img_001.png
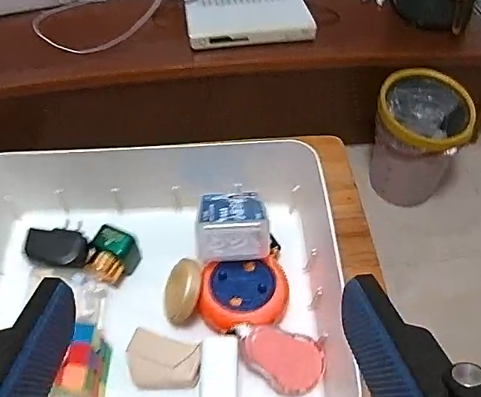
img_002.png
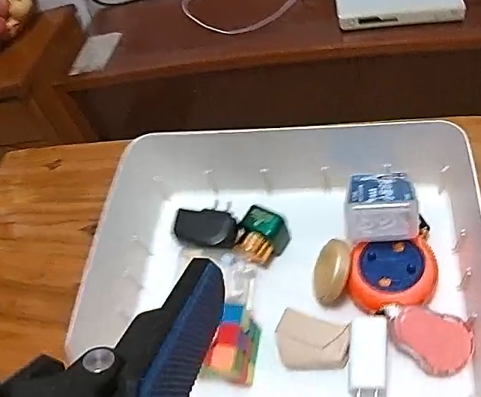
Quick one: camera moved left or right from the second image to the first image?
right

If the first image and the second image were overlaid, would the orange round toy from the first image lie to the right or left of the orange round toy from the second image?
left

